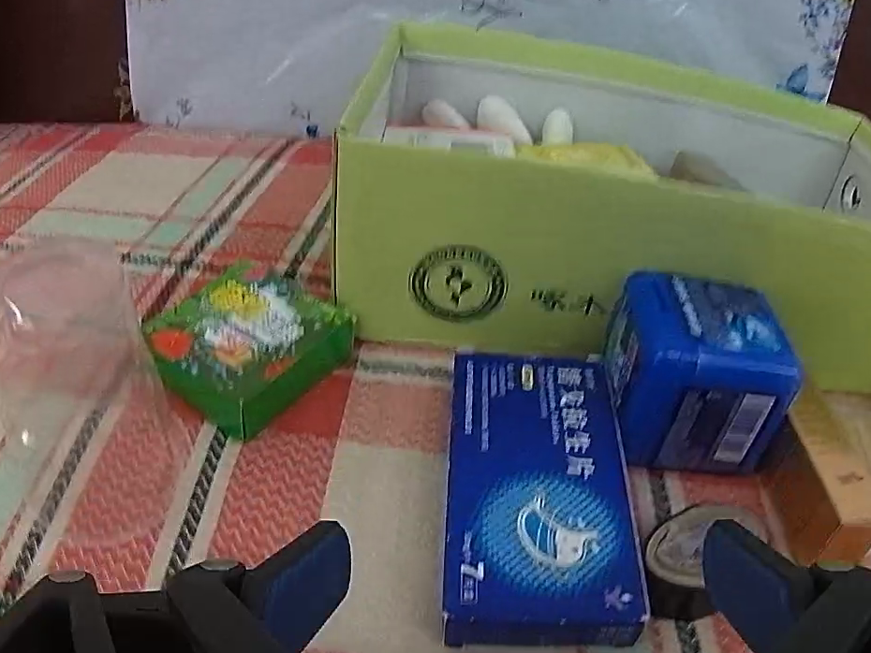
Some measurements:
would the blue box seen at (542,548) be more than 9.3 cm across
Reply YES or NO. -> NO
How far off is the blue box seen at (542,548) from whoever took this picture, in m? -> 0.19 m
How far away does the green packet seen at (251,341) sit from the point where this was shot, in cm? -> 24 cm
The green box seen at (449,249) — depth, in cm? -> 25 cm
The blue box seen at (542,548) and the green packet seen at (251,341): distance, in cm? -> 13 cm
